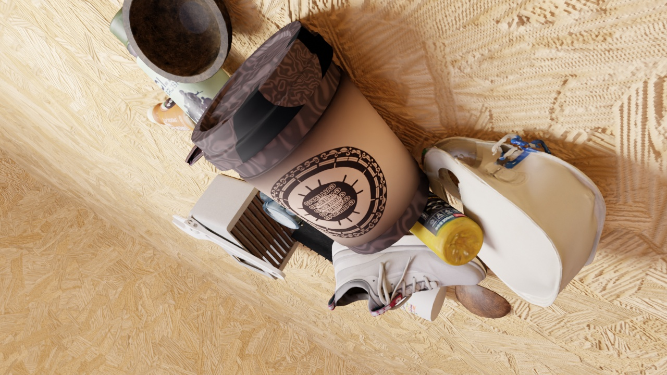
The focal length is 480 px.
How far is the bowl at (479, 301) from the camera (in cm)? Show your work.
Edge pixels: (455, 286), (510, 311)
True size across the line of sight ≈ 10.9 cm
Size in pixels = √((510 − 455)² + (311 − 286)²) = 60 px
Distance from the camera = focal length × true size / size in pixels = 480 × 10.9 / 60 = 87.2 cm
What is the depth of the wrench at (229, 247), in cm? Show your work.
Edge pixels: (172, 216), (282, 279)
True size across the line of sight ≈ 26.6 cm
Size in pixels = √((282 − 172)² + (279 − 216)²) = 127 px
Distance from the camera = focal length × true size / size in pixels = 480 × 26.6 / 127 = 100.5 cm
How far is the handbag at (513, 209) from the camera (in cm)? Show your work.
Edge pixels: (439, 140), (574, 276)
True size across the line of sight ≈ 21.0 cm
Size in pixels = √((574 − 439)² + (276 − 140)²) = 192 px
Distance from the camera = focal length × true size / size in pixels = 480 × 21.0 / 192 = 52.5 cm
